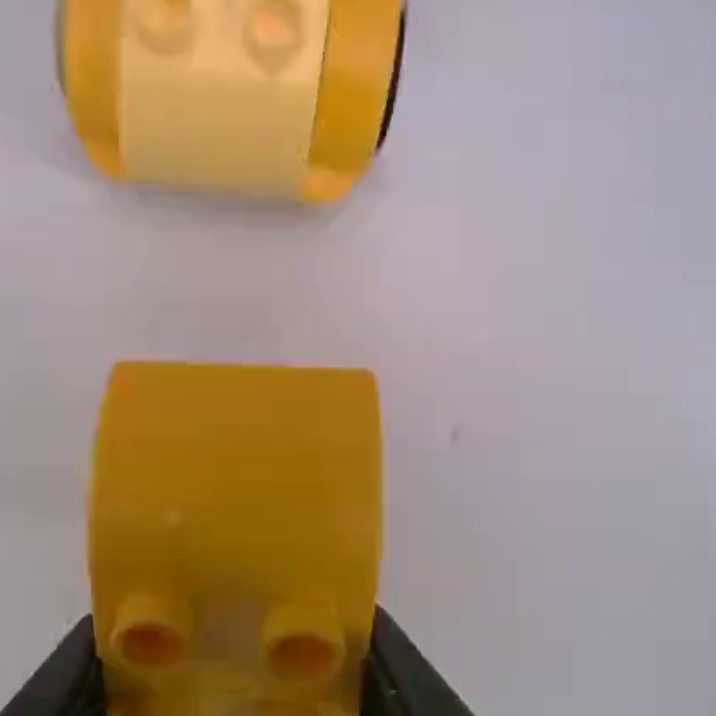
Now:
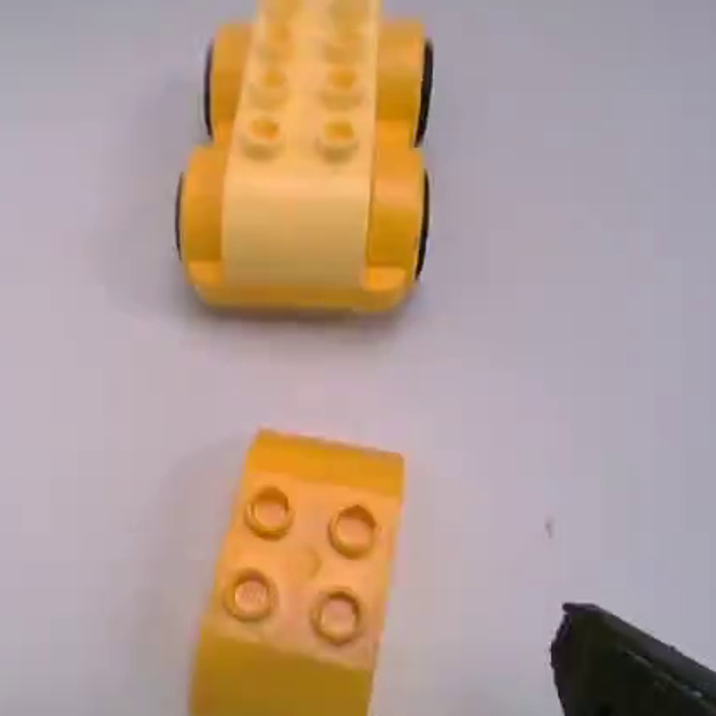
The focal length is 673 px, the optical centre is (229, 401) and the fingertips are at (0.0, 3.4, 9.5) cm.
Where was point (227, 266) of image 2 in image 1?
[129, 158]
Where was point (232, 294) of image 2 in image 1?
[135, 178]
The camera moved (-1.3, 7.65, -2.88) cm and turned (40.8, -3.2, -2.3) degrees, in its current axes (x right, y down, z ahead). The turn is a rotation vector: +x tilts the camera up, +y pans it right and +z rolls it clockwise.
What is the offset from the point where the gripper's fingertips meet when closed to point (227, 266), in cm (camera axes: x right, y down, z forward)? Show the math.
In image 1: (129, 158)
Lens distortion: small
Without the rotation = (129, 158) rotated by (-40.8, 3.2, 2.3) degrees = (168, 655)
Parallax in y = 655 − 266 = 389 px
Pixels from centre = 655 − 401 = 254 px
Depth = (focal length × move down − pixels from centre × move ahead) ÷ parallax = (673 × 7.65 − 254 × (-2.88)) ÷ 389 = (5148.45 − (-731.52)) ÷ 389 = 5879.97 ÷ 389 = 15.1 cm
Right of the camera = (x − centre x) × depth ÷ focal length = (227 − 229) × 15.1 ÷ 673 = 0.0 cm
Down from the camera = (y − centre y) × depth ÷ focal length = (266 − 401) × 15.1 ÷ 673 = -3.0 cm
From the fingertips = (right, down, depth) − fingertips = (0.0, -3.0, 15.1) − (0.0, 3.4, 9.5) = (0.0, -6.4, 5.6) cm
Would closing now pinch that exact spot? no
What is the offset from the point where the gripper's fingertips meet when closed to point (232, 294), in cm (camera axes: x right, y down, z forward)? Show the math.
In image 1: (135, 178)
Lens distortion: small
Without the rotation = (135, 178) rotated by (-40.8, 3.2, 2.3) degrees = (172, 676)
Parallax in y = 676 − 294 = 382 px
Pixels from centre = 676 − 401 = 275 px
Depth = (focal length × move down − pixels from centre × move ahead) ÷ parallax = (673 × 7.65 − 275 × (-2.88)) ÷ 382 = (5148.45 − (-792)) ÷ 382 = 5940.45 ÷ 382 = 15.6 cm
Right of the camera = (x − centre x) × depth ÷ focal length = (232 − 229) × 15.6 ÷ 673 = 0.1 cm
Down from the camera = (y − centre y) × depth ÷ focal length = (294 − 401) × 15.6 ÷ 673 = -2.5 cm
From the fingertips = (right, down, depth) − fingertips = (0.1, -2.5, 15.6) − (0.0, 3.4, 9.5) = (0.1, -5.9, 6.1) cm
Would closing now pinch that exact spot? no
